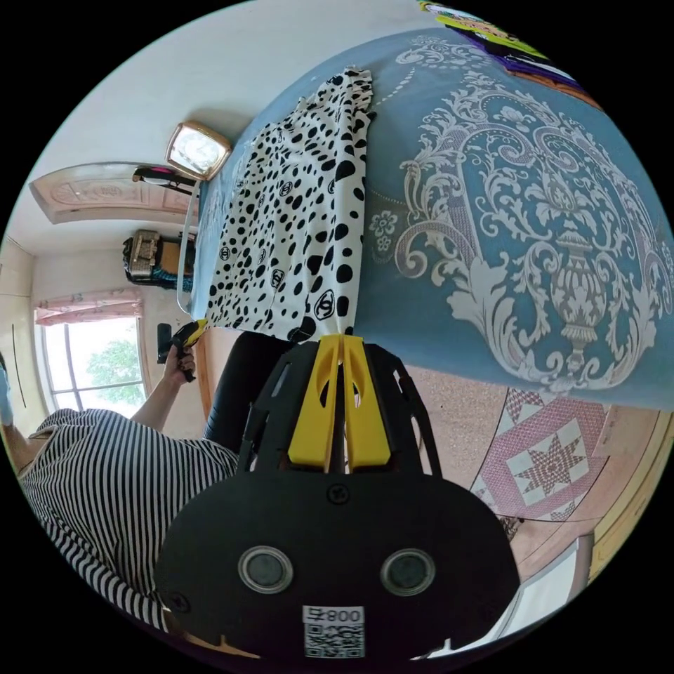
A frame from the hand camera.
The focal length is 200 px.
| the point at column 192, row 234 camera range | 213.1 centimeters |
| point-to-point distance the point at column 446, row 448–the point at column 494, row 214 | 103.3 centimeters |
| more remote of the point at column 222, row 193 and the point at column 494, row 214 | The point at column 222, row 193 |
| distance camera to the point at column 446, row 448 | 83.5 centimeters |
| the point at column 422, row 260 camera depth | 24.0 centimeters |
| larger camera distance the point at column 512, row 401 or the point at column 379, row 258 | The point at column 512, row 401 |
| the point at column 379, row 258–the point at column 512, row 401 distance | 86.9 centimeters |
